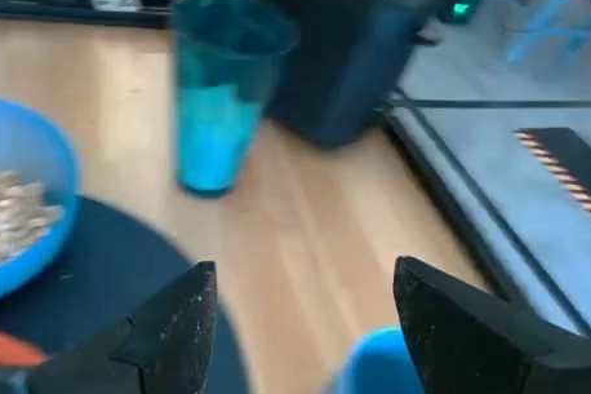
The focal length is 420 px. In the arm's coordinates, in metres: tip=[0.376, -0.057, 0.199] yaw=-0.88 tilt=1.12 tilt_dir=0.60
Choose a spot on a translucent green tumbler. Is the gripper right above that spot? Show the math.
Translucent green tumbler: pixel (220, 93)
Going straight down, the gripper lands: below the image
Gap right in the image ≈ -0.024 m
Gap up in the image ≈ 0.203 m
Image right, in the arm's axes = (cos(yaw), sin(yaw)) = (cos(-0.88), sin(-0.88)) = (0.637, -0.771)
Image up, in the arm's axes = (-sin(yaw), cos(yaw)) = (0.771, 0.637)
Move = gap right × image right + gap up × image up = -0.024 × (0.637, -0.771) + 0.203 × (0.771, 0.637) = (0.141, 0.148) m
Goal = tip + move = (0.376, -0.057) + (0.141, 0.148) = (0.517, 0.091) m
Length of the move = √(0.141² + 0.148²) = 0.204 m
Lined up (within 0.02 m)? 0.204 ≥ 0.02, so no
